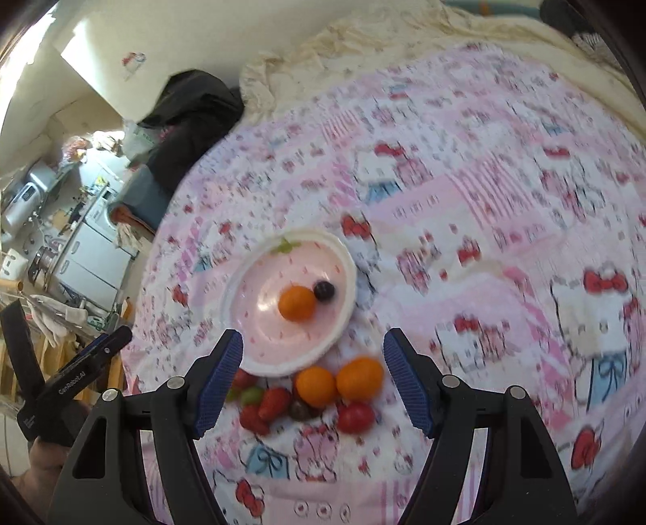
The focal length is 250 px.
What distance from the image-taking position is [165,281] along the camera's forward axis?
432 mm

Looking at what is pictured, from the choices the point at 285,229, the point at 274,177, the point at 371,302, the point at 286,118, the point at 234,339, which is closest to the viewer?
the point at 234,339

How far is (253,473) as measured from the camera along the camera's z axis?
0.18m

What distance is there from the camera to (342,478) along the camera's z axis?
0.16 m

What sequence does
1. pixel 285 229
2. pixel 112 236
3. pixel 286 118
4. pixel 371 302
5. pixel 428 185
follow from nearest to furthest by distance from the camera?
pixel 371 302 → pixel 428 185 → pixel 285 229 → pixel 286 118 → pixel 112 236

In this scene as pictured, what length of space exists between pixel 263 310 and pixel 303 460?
0.20m

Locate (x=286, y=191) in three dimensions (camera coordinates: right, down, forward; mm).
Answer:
(-47, -139, 433)

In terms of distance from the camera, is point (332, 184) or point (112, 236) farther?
point (112, 236)

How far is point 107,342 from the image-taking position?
0.16 m

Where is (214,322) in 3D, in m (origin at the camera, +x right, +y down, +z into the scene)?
(-0.146, 0.080, 0.347)

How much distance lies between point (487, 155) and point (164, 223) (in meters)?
0.64

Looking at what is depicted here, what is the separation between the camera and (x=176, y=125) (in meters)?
0.91

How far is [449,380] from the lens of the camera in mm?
72

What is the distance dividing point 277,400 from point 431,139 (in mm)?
403

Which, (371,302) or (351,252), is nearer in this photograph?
(371,302)

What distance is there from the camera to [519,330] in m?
0.15

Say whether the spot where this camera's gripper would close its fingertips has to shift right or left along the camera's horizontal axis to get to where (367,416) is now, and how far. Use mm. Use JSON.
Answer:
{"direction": "right", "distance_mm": 44}

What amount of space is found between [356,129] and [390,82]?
241mm

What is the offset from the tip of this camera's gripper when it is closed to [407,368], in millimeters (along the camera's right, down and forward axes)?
(35, 2, -45)

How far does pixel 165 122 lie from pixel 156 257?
88.9cm

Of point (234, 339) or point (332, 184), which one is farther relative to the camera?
point (332, 184)

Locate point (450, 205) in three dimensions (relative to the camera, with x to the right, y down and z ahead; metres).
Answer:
(0.156, -0.072, 0.245)

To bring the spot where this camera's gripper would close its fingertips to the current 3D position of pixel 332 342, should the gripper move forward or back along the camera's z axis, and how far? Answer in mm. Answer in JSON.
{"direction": "forward", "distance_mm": 105}

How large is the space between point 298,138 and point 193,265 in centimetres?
35.8

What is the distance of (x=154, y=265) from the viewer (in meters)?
0.47

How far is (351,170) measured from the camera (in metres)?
0.37

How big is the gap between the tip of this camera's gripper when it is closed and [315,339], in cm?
14.5
